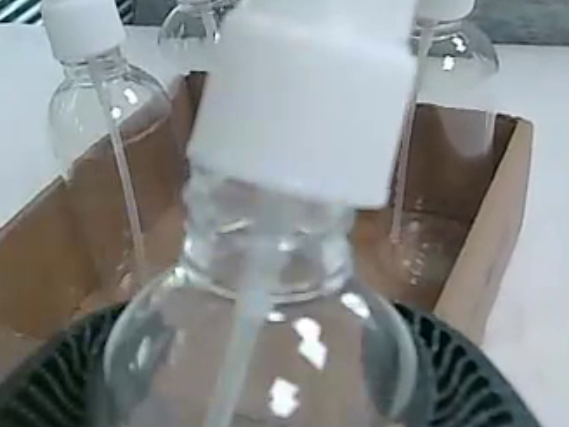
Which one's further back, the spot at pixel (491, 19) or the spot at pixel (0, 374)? The spot at pixel (491, 19)
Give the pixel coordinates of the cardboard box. (495, 228)
